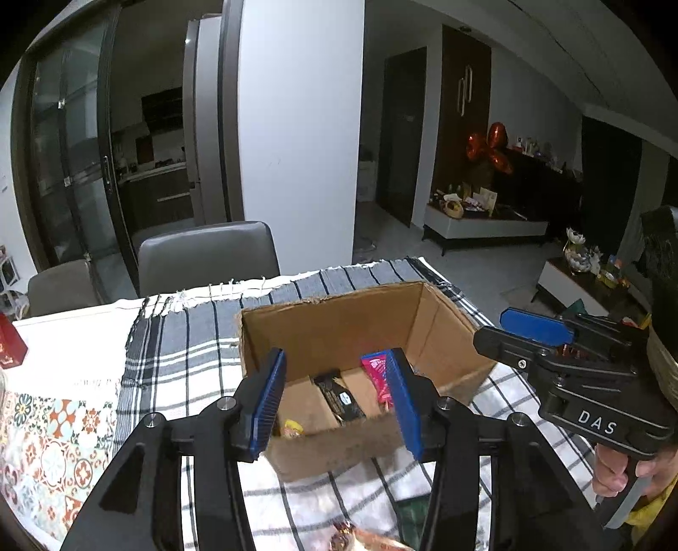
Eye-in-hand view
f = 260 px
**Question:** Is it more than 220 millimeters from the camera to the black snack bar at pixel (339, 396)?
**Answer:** Yes.

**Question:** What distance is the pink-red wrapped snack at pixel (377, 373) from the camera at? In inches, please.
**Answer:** 13.4 inches.

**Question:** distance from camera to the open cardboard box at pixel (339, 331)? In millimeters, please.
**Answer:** 317 millimeters.

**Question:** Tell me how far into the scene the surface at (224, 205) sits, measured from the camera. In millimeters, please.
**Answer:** 1216 millimeters.

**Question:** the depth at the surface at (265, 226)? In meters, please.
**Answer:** 0.601 meters.

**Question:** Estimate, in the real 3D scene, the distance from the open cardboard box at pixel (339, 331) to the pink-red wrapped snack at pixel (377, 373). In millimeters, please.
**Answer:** 86 millimeters.

